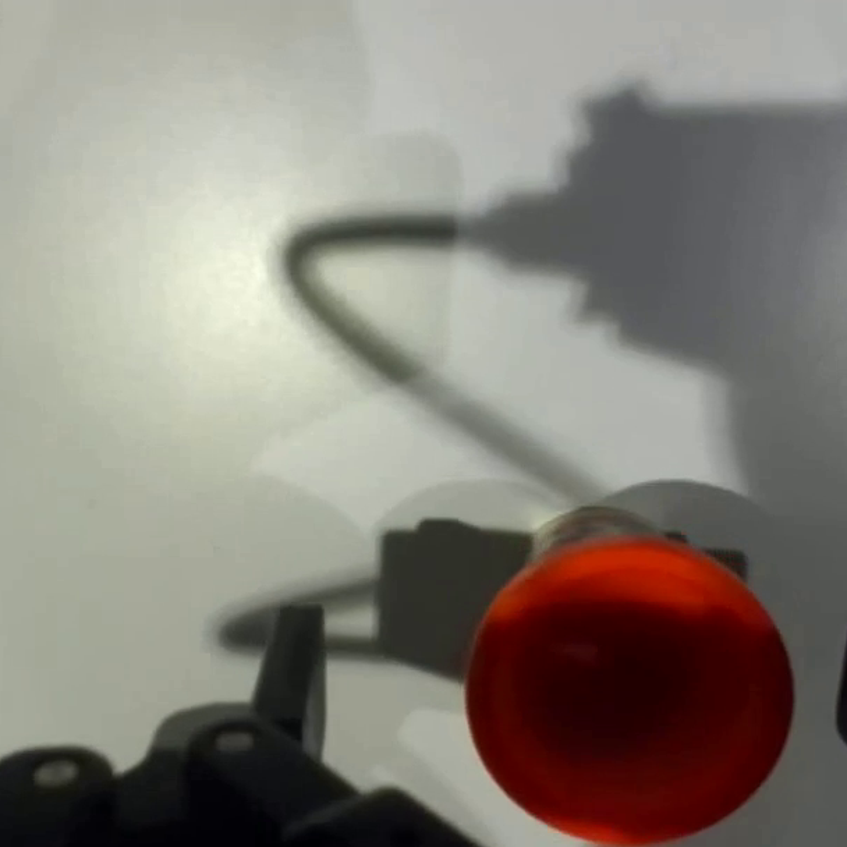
Q1. What's the minimum gripper opening that fits around the small red-lidded container? (in cm) Round it.
A1. about 5 cm

Q2. What's the depth to the small red-lidded container? (in cm) Round it.
A2. about 17 cm

